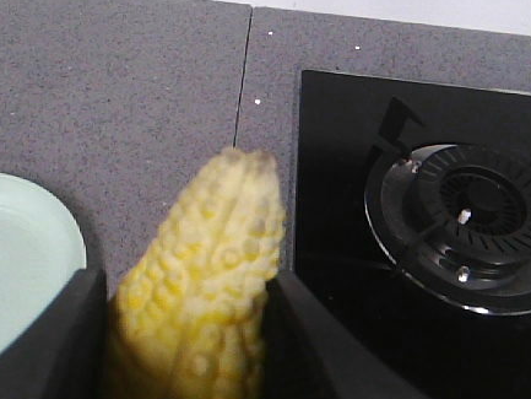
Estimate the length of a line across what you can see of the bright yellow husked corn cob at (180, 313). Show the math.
Real span ≈ 2.8 cm
Edge pixels: (110, 308), (260, 320)
Apparent span = √((260 - 110)² + (320 - 308)²) = 150 px
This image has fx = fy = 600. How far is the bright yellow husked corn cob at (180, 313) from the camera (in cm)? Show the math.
Distance from the camera = focal length · real span / apparent span = 600 · 2.8 / 150 = 11.2 cm
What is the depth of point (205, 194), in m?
0.118
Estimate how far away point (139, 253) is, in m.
0.504
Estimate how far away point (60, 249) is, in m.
0.492
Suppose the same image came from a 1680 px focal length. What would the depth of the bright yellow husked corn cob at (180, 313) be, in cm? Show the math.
Distance from the camera = focal length · real span / apparent span = 1680 · 2.8 / 150 = 31.4 cm
